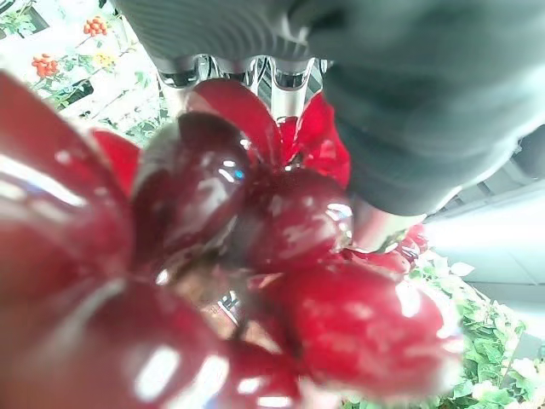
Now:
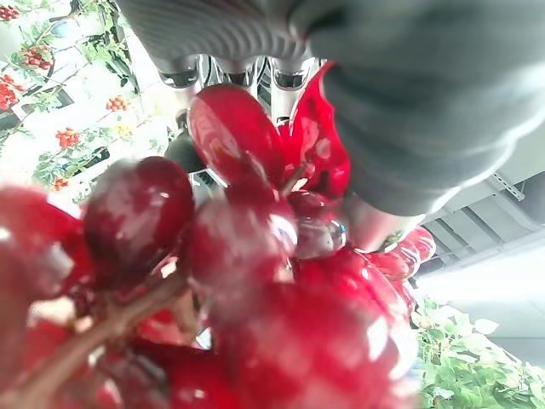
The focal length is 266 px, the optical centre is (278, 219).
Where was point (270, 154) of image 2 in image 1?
moved
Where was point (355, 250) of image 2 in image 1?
on the gripper
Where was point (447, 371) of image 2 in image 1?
hidden
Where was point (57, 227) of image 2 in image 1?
moved
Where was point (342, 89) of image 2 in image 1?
on the gripper
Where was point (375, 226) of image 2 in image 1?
moved
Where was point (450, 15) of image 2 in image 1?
on the gripper
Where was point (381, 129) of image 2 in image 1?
on the gripper
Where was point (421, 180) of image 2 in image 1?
on the gripper
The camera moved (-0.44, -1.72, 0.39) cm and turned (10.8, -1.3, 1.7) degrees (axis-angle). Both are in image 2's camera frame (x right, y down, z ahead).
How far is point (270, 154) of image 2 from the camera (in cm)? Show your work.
In image 1: it moved, so can't triangulate
Depth ≈ 11.0 cm
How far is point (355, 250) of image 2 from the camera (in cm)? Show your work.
In image 1: it moves with the camera, so can't triangulate
Depth ≈ 10.2 cm
